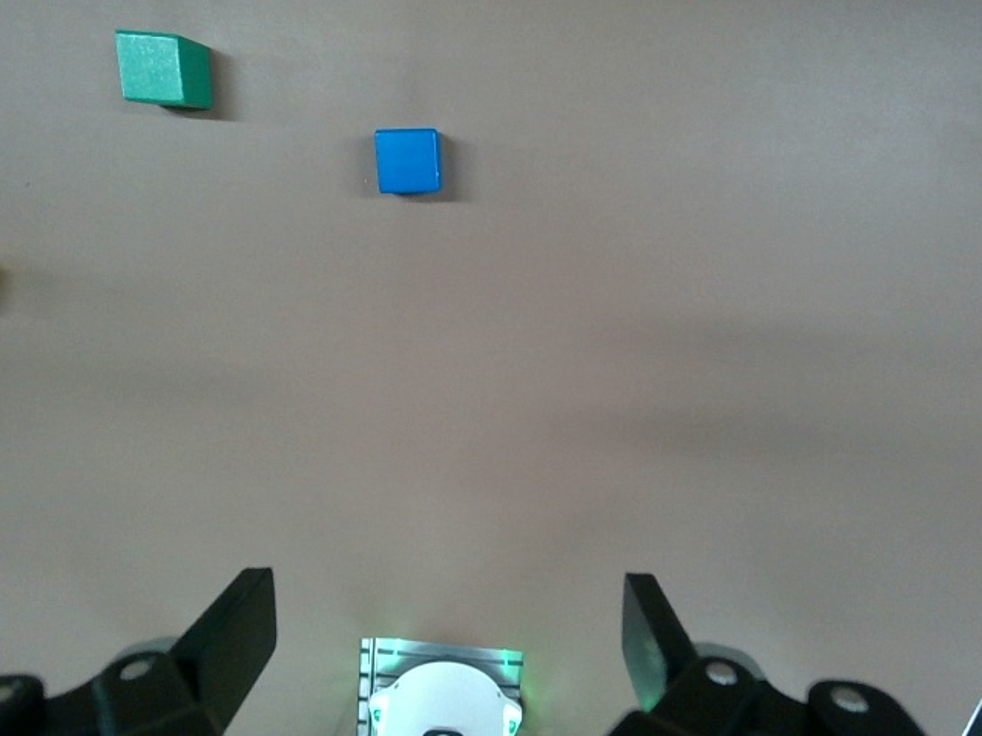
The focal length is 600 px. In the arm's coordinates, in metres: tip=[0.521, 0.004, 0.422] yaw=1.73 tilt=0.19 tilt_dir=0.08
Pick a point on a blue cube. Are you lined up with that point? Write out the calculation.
Blue cube: at (407, 152)
Where the gripper would land: (485, 297)
Error right in the picture ≈ -0.060 m
Error up in the picture ≈ 0.130 m
Picture right, in the arm's axes = (cos(yaw), sin(yaw)) = (cos(1.73), sin(1.73)) = (-0.159, 0.987)
Picture up, in the arm's axes = (-sin(yaw), cos(yaw)) = (-0.987, -0.159)
Move = error right × picture right + error up × picture up = -0.060 × (-0.159, 0.987) + 0.130 × (-0.987, -0.159) = (-0.119, -0.080) m
Target = tip + move = (0.521, 0.004) + (-0.119, -0.080) = (0.402, -0.076) m
Length of the move = √((-0.119)² + (-0.080)²) = 0.143 m
Lined up (within 0.02 m)? 0.143 ≥ 0.02, so no
